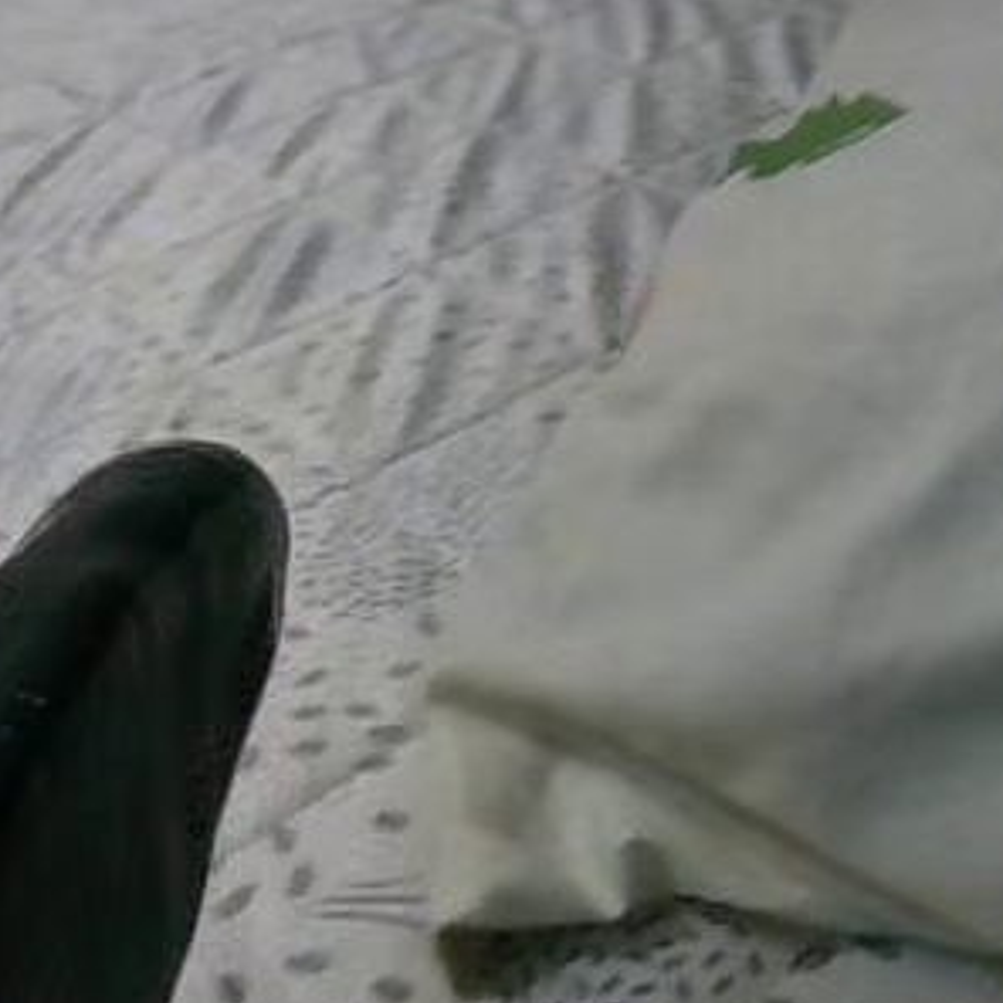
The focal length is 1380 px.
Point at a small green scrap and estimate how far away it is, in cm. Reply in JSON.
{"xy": [828, 130], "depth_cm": 29.8}
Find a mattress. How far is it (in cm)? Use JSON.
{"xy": [293, 133], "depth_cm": 66.4}
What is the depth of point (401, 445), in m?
0.432
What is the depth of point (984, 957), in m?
0.263
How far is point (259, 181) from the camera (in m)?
0.621
